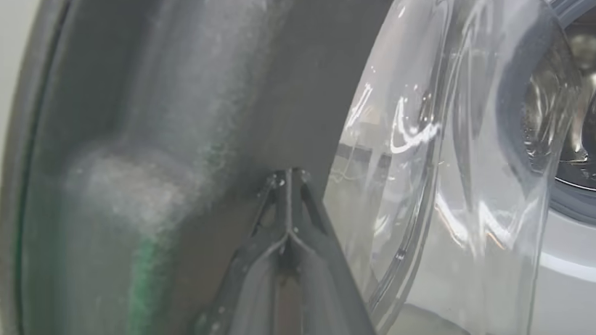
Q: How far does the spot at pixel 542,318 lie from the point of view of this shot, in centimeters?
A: 56.4cm
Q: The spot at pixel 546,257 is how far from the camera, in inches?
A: 20.6in
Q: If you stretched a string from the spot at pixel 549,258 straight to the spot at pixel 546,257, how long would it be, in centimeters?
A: 0.5cm
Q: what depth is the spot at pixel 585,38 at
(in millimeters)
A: 682mm
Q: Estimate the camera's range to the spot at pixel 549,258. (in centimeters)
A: 52.3cm
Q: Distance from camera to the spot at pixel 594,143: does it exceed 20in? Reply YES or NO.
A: YES
